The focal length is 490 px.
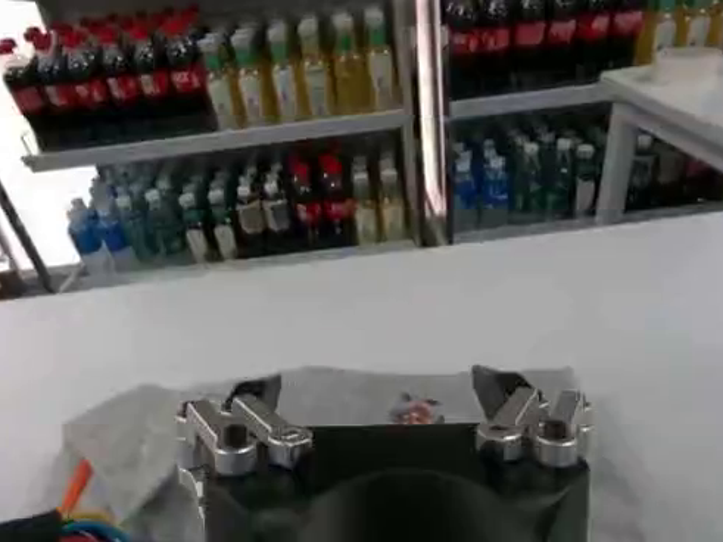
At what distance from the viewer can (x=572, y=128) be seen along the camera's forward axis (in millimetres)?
1276

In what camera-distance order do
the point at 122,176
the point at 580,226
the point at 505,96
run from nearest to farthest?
the point at 505,96 → the point at 580,226 → the point at 122,176

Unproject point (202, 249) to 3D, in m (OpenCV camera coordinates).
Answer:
(-0.409, -0.055, 1.262)

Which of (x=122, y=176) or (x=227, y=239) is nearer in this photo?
(x=227, y=239)

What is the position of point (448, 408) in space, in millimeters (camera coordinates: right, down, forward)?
(51, 81, 285)

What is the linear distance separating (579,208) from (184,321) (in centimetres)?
109.9

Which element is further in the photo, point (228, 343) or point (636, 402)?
point (228, 343)

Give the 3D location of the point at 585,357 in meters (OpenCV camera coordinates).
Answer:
(0.143, 0.055, 0.306)

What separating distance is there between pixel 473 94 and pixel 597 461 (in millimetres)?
1006

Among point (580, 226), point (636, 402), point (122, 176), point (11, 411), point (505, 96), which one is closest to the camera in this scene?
point (636, 402)

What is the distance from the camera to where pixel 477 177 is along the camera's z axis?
121.6 cm

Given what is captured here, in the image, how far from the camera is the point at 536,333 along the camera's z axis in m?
0.33

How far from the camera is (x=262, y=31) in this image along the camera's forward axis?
3.637 feet

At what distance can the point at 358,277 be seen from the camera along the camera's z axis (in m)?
0.41

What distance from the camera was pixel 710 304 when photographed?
33.5 centimetres

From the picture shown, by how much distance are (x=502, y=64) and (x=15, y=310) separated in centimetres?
103.4

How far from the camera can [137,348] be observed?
0.37 metres

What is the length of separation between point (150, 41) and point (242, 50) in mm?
200

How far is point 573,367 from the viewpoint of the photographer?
300mm

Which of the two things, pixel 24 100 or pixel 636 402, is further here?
pixel 24 100

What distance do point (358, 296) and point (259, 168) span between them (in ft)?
3.32

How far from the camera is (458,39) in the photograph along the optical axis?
3.434 ft

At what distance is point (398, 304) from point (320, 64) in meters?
0.84
